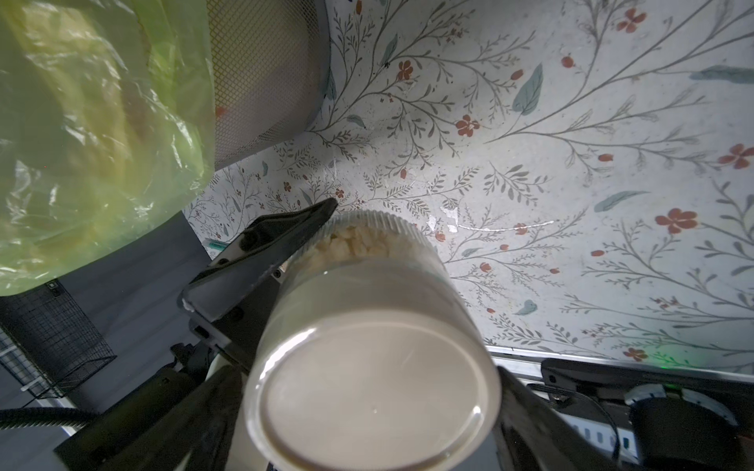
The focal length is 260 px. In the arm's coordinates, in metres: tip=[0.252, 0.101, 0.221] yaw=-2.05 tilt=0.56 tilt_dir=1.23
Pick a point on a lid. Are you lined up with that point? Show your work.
Lid: pixel (381, 395)
Going straight down, the gripper lands at: (367, 382)
Gap right in the image ≈ 0.009 m
Gap up in the image ≈ 0.013 m (as if seen from straight overhead; perspective puts the point's pixel below the landing spot)
Image right, in the arm's axes = (cos(yaw), sin(yaw)) = (cos(-2.05), sin(-2.05)) = (-0.461, -0.887)
Image up, in the arm's axes = (-sin(yaw), cos(yaw)) = (0.887, -0.461)
Move = gap right × image right + gap up × image up = 0.009 × (-0.461, -0.887) + 0.013 × (0.887, -0.461) = (0.007, -0.014) m
Goal = tip + move = (0.252, 0.101) + (0.007, -0.014) = (0.259, 0.087) m
Length of the move = √(0.007² + (-0.014)²) = 0.016 m
Lined up (within 0.02 m)? 0.016 < 0.02, so yes
